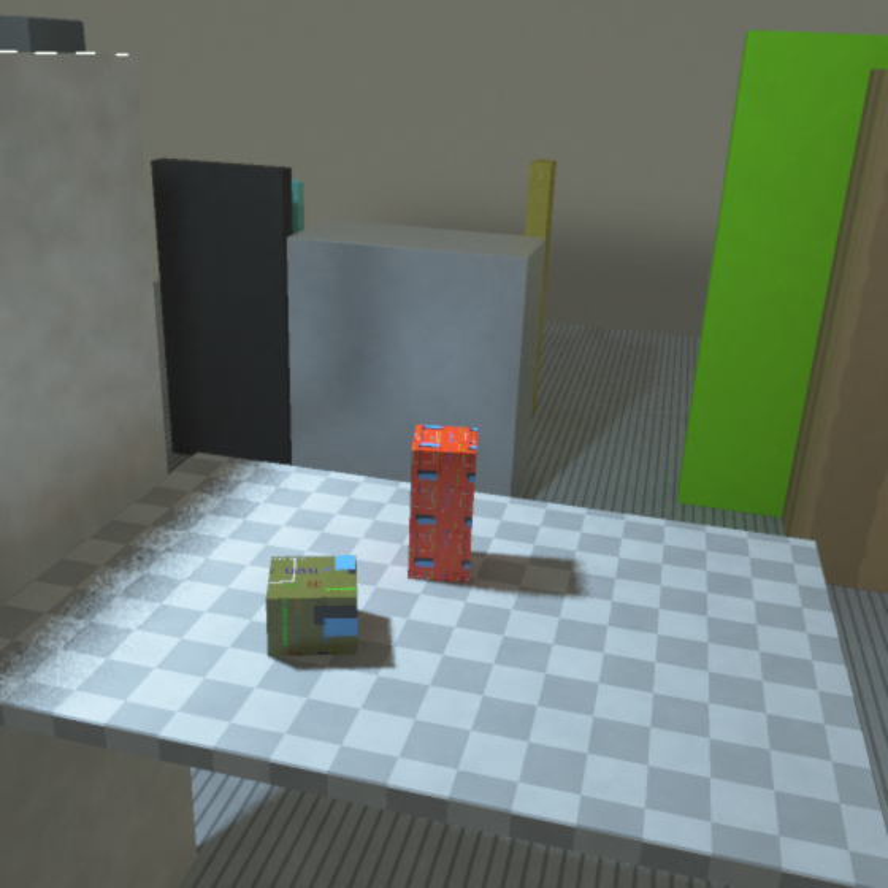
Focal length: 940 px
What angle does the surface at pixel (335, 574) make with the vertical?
Roughly 90 degrees

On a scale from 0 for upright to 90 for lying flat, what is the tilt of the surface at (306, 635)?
Roughly 0 degrees

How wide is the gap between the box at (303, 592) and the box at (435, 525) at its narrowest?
Roughly 3.6 inches

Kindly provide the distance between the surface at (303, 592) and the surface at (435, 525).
Roughly 8.0 inches

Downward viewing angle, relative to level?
Roughly 22 degrees

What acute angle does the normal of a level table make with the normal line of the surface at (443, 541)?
Roughly 90 degrees

